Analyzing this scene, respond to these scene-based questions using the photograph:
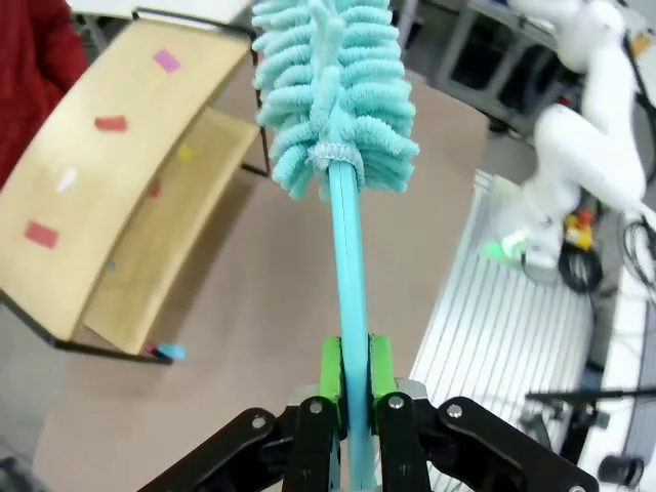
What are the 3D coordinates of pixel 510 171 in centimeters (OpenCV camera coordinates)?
(100.6, -51.8, 194.1)

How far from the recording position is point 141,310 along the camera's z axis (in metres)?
0.467

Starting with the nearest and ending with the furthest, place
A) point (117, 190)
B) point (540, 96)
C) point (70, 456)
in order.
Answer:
point (117, 190)
point (70, 456)
point (540, 96)

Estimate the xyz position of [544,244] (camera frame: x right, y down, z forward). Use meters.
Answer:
(0.515, -0.042, 0.821)

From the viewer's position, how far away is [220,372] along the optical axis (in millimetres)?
605

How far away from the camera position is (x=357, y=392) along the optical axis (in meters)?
0.125

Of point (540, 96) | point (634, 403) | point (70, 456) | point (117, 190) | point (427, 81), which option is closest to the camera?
point (117, 190)

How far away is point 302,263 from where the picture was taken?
679 mm

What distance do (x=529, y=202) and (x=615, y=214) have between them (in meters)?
0.430

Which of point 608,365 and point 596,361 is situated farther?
point 596,361

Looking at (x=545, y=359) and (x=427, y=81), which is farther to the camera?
(x=427, y=81)

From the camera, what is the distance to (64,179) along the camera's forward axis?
31.9cm

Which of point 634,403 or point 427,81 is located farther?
point 427,81

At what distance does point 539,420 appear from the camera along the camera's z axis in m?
0.737

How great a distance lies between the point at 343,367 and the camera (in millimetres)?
128

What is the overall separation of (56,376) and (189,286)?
1356 mm

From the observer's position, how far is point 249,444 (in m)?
0.091

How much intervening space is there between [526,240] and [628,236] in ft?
1.260

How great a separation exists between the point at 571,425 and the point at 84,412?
109.1 cm

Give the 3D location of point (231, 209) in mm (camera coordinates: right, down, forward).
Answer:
(-205, -100, 695)

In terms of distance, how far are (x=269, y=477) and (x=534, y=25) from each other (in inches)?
73.54

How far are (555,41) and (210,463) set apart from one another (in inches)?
74.58

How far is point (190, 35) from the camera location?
1.275ft
